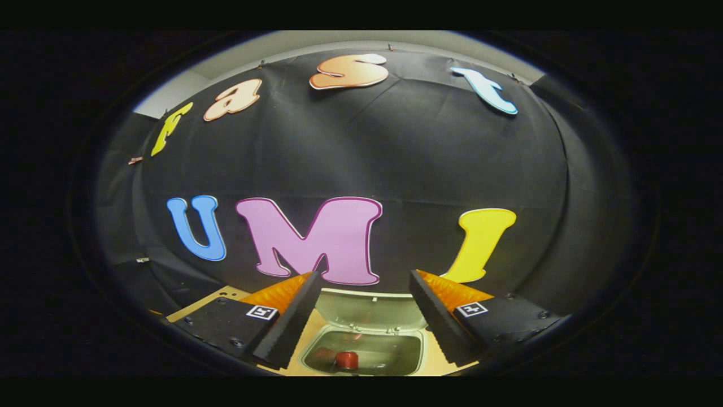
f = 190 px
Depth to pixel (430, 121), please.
Pixel (430, 121) sits about 32.2cm away.
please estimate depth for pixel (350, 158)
It's 34.9cm away.
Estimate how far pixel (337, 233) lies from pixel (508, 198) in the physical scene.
About 44.2cm, straight-line.
